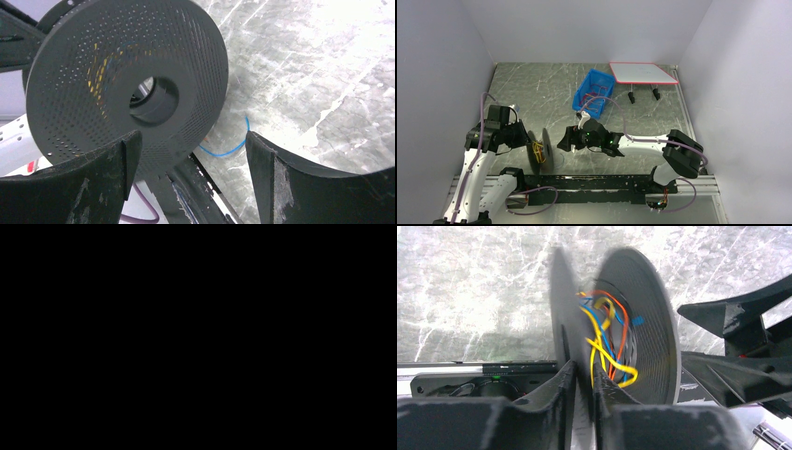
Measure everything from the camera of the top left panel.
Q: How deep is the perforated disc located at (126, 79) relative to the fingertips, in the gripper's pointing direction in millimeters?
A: about 52 mm
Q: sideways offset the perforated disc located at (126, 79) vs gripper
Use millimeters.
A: left: 60 mm
